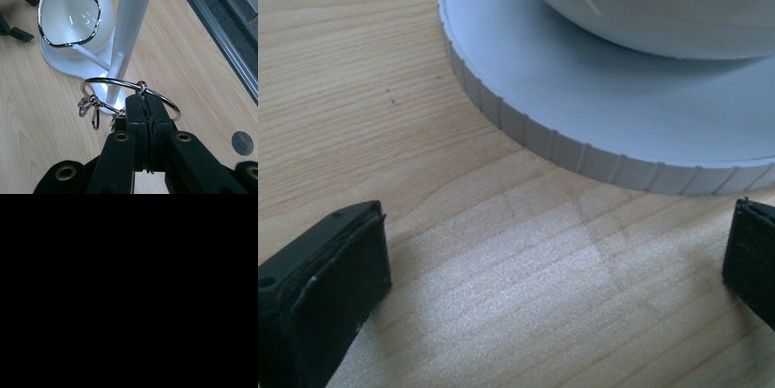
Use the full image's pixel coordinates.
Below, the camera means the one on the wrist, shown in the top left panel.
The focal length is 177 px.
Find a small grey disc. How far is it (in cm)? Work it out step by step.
Position in the image: (242, 143)
Edge pixels: (233, 134), (251, 152)
Size in the image = sqrt((251 - 233)**2 + (152 - 134)**2) = 25 px
Actual size ~ 5.0 cm
Distance from the camera = focal length * actual size / size in the image = 177 * 5.0 / 25 = 35.4 cm
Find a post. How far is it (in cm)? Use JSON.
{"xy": [126, 37], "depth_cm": 14.1}
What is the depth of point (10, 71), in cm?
34.0
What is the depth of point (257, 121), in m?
0.39
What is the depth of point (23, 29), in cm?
37.2
